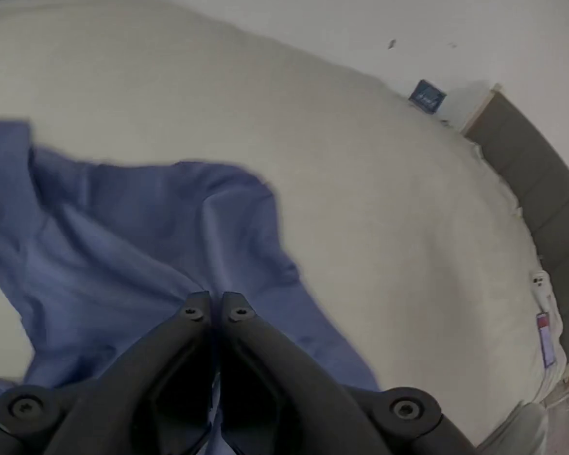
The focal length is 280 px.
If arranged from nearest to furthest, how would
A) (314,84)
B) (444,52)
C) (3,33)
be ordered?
(3,33)
(314,84)
(444,52)

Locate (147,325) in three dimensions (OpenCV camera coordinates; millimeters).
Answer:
(-103, 83, 196)

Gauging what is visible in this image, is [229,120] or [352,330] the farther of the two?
[229,120]

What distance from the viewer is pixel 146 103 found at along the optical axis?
0.343 m

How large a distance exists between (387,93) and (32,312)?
1.176m

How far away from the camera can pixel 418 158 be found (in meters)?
0.672

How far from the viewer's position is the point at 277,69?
2.068 ft

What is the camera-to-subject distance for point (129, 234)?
8.98 inches

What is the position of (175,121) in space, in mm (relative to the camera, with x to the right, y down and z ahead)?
(-154, -152, 352)

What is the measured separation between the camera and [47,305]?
16.1cm

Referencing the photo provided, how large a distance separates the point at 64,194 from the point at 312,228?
0.973 ft

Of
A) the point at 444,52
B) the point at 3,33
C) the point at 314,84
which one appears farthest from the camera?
the point at 444,52

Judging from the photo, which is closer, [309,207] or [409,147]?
[309,207]

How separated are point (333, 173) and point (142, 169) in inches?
11.91

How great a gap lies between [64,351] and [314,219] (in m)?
0.319

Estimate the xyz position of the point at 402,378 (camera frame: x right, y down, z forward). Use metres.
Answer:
(0.157, 0.194, 0.310)

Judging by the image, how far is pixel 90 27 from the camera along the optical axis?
15.58 inches

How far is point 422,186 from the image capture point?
0.591 metres

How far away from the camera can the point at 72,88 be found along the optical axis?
288 millimetres

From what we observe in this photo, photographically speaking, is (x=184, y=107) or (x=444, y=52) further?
(x=444, y=52)

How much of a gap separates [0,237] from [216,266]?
0.683ft

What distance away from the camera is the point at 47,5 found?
1.247 feet

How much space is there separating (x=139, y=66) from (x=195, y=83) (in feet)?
0.372
